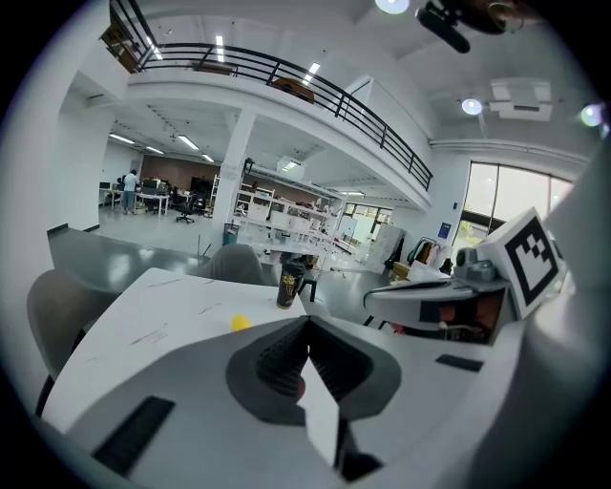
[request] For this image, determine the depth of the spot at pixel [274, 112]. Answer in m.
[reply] 1.664 metres
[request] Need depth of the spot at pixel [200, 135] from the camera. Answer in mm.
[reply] 2984 millimetres
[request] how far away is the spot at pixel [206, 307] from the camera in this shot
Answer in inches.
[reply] 16.3 inches
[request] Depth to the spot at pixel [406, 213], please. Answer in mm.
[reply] 4257 millimetres
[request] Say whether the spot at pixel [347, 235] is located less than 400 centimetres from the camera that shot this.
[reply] No
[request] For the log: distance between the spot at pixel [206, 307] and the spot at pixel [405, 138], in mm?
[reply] 4912 millimetres
